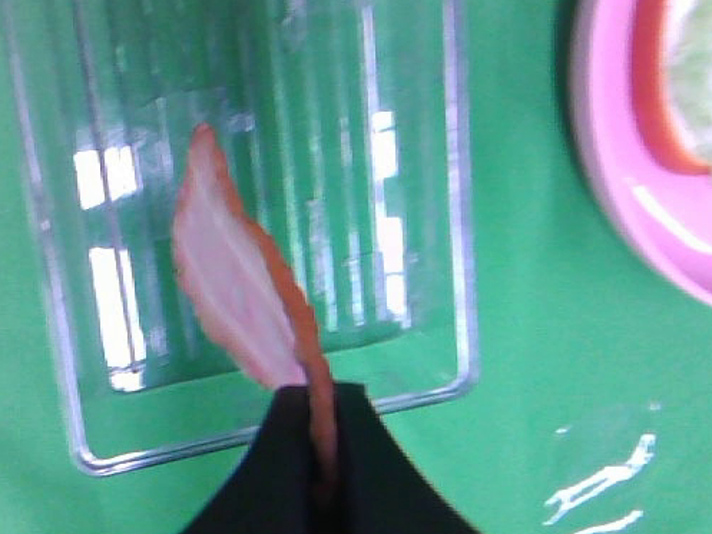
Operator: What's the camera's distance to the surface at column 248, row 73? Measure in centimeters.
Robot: 24.9cm
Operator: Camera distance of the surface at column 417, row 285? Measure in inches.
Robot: 11.2in
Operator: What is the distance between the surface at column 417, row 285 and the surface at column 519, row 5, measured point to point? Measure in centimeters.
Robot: 11.4cm
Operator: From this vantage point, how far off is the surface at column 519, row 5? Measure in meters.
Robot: 0.272m
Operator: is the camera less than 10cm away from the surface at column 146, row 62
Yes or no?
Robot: no
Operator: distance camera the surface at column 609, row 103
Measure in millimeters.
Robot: 277mm
